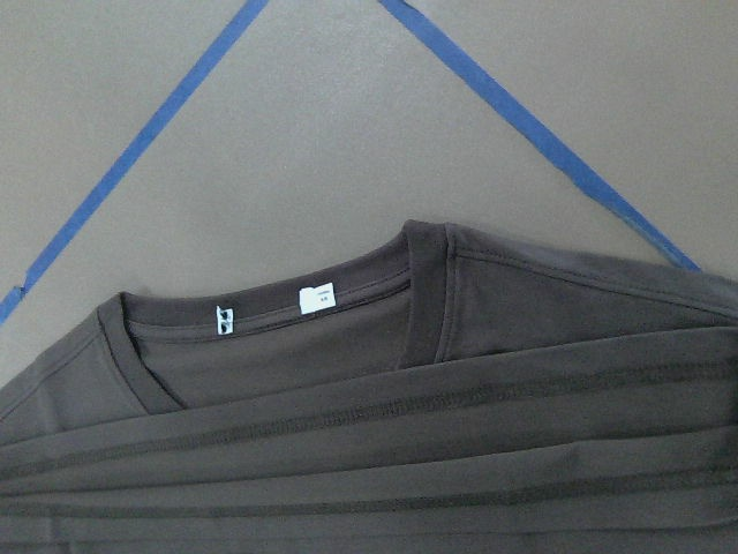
Which of the surface at x=429, y=171 and the surface at x=120, y=229 is the camera farther from? The surface at x=120, y=229 is the farther one.
So how far is the surface at x=429, y=171 from the surface at x=63, y=409? About 25.0 centimetres, straight-line.
depth from camera for the surface at x=63, y=409 Close to 31.1 centimetres.
Hey, which is nearer the camera, the surface at x=461, y=107 or the surface at x=152, y=212? The surface at x=461, y=107.
Give the depth of the surface at x=445, y=513 relative to the camera. 25.6 centimetres.
